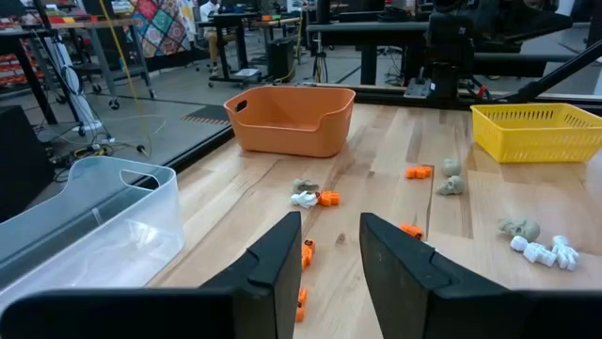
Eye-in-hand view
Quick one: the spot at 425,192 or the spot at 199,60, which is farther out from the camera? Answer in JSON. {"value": "spot at 199,60"}
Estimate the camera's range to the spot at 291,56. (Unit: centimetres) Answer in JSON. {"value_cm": 412}
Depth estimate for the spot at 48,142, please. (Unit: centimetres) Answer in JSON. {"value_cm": 272}
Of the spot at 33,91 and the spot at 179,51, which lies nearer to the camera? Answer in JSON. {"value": "spot at 33,91"}
